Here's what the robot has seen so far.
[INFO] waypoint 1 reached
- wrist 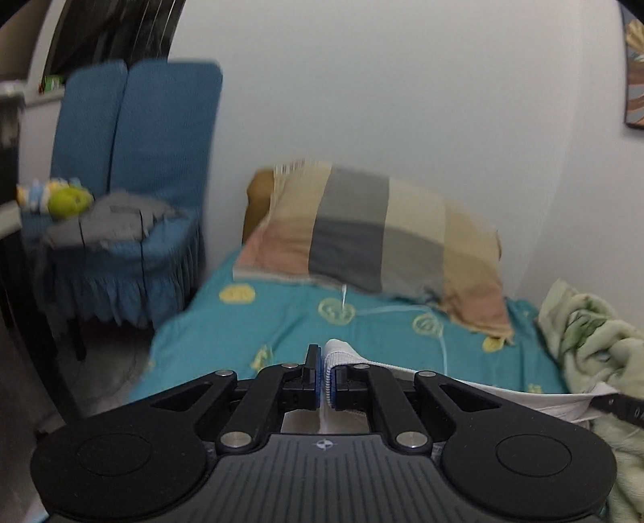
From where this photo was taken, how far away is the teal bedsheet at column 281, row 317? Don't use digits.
Fifty-one centimetres.
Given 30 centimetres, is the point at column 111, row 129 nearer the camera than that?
No.
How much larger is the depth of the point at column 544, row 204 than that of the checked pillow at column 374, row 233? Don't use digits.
Twenty-two centimetres.
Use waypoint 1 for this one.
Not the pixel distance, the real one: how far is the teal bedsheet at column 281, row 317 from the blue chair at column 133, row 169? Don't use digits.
Seventy-seven centimetres.
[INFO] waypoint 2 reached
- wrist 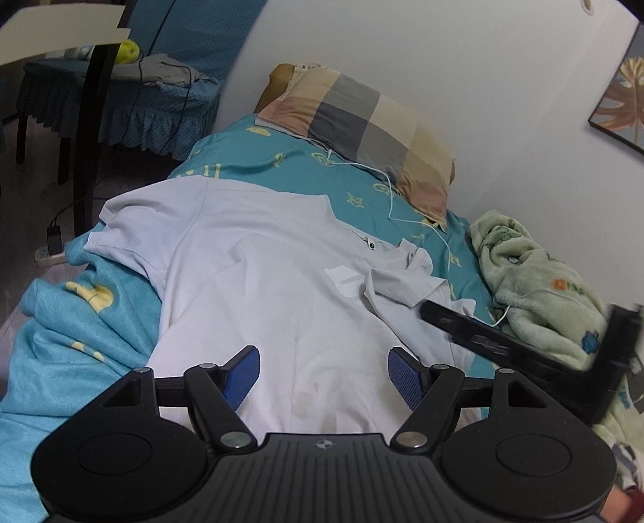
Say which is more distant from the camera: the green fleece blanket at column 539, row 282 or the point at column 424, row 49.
The point at column 424, row 49.
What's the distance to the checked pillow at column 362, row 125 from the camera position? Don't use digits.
Eighty-nine centimetres.
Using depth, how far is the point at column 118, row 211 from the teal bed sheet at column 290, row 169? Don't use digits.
Thirty-seven centimetres.
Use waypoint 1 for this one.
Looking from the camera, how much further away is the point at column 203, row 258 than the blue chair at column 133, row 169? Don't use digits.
Twenty-three centimetres.
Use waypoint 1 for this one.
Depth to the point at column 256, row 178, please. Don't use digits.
Eighty-three centimetres.
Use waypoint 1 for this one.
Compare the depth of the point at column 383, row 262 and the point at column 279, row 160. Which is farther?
The point at column 279, row 160.
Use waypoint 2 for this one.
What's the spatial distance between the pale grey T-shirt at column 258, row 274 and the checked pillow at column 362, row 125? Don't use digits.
Seventy-eight centimetres.
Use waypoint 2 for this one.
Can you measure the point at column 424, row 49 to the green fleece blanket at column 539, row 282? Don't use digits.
One hundred one centimetres.
